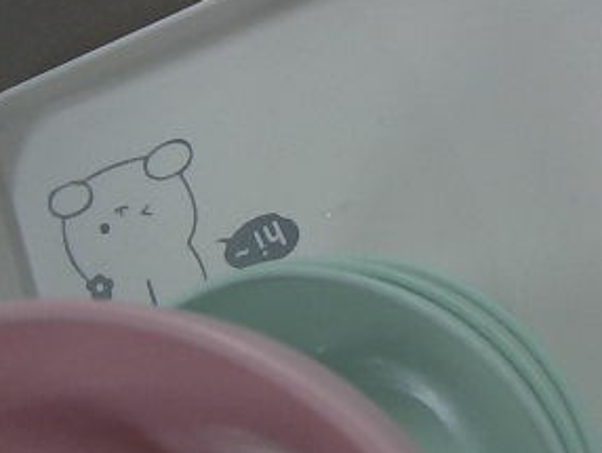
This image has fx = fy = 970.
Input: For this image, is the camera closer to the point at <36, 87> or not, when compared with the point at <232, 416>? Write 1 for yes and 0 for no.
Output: 0
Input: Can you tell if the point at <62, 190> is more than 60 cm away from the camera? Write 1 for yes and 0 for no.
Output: 0
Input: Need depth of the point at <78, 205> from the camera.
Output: Around 35.7 cm
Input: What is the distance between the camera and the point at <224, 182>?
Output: Around 33.4 cm
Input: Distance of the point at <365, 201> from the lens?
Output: Around 31.3 cm
